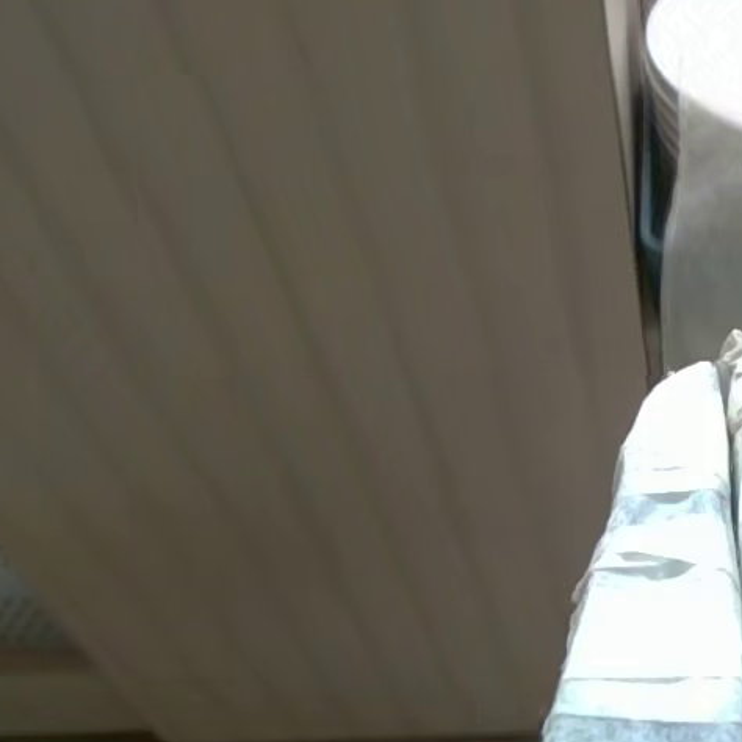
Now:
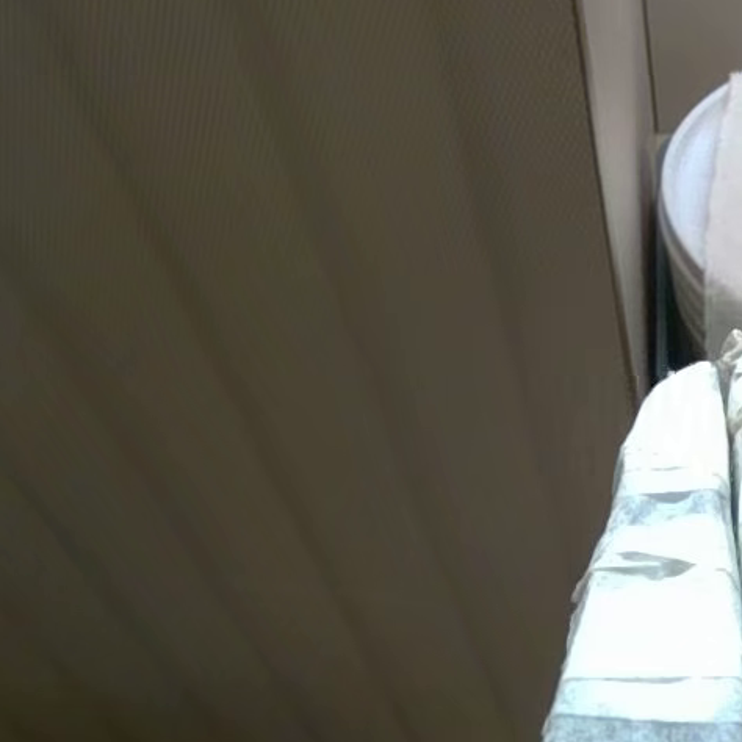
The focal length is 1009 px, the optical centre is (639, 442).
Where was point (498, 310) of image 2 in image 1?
[526, 71]
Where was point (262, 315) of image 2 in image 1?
[355, 75]
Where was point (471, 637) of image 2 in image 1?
[496, 382]
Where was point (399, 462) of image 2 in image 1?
[448, 209]
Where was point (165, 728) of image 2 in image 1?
[244, 481]
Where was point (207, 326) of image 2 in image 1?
[314, 85]
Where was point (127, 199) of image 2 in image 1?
out of view
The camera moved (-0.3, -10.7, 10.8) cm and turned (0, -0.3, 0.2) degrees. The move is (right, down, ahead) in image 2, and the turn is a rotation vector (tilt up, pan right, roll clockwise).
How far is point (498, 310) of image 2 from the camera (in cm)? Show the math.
Match in image 1: (526, 71)
Lens distortion: small
With the camera's turn undone = (526, 71) rotated by (0, 0.3, -0.2) degrees = (530, 72)
Disparity in y = 72 - 310 = -238 px
Pixels from centre = 72 - 442 = -370 px
Depth = (focal length * move down - pixels from centre * move ahead) / disparity = (1009 * (-10.7) - (-370) * 10.8) / (-238) = (-10796.3 - (-3996)) / (-238) = -6800.3 / (-238) = 28.6 cm
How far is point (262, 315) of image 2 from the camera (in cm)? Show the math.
Match in image 1: (355, 75)
Lens distortion: small
With the camera's turn undone = (355, 75) rotated by (0, 0.3, -0.2) degrees = (359, 77)
Disparity in y = 77 - 315 = -238 px
Pixels from centre = 77 - 442 = -365 px
Depth = (focal length * move down - pixels from centre * move ahead) / disparity = (1009 * (-10.7) - (-365) * 10.8) / (-238) = (-10796.3 - (-3942)) / (-238) = -6854.3 / (-238) = 28.8 cm
